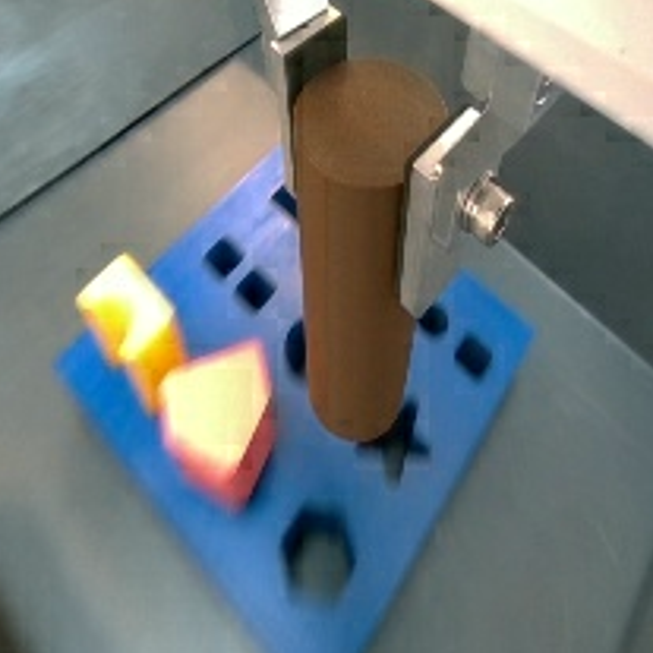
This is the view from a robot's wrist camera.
Query: which is nearer, the spot at <250, 547> or the spot at <465, 190>
Result: The spot at <465, 190>
Query: What is the depth value of the spot at <351, 600>?
Result: About 264 mm
Query: Estimate the depth separation of the spot at <263, 304> relative to the spot at <121, 610>.
Result: About 64 mm
Query: Looking at this photo, what's the depth of the spot at <440, 436>?
Result: About 303 mm
Query: Give me the range from the camera to the spot at <487, 323>.
Result: About 337 mm
Query: How far do you reckon the spot at <465, 190> is from the spot at <121, 610>?
Result: About 294 mm
